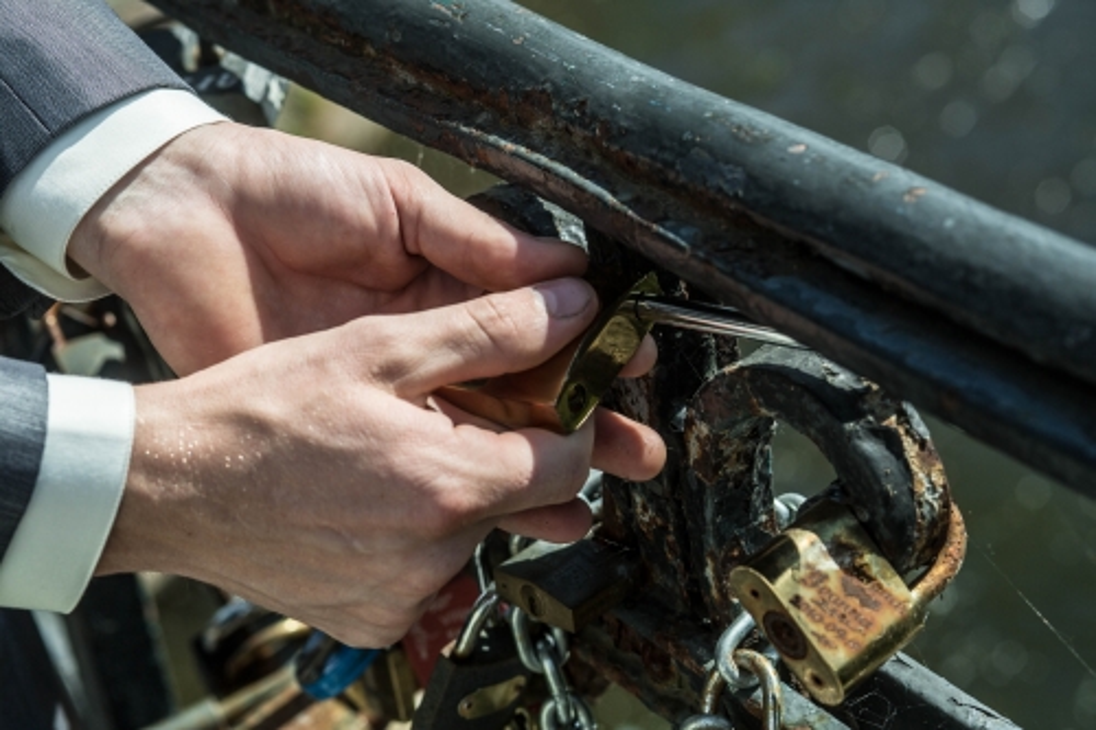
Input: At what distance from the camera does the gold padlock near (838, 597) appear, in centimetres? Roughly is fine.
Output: 43 cm.
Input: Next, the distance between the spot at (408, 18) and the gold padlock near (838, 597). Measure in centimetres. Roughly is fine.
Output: 20 cm.
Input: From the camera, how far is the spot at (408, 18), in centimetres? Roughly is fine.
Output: 52 cm.
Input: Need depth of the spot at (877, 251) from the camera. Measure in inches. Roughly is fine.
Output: 16 in.
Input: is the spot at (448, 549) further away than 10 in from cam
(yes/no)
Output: Yes.
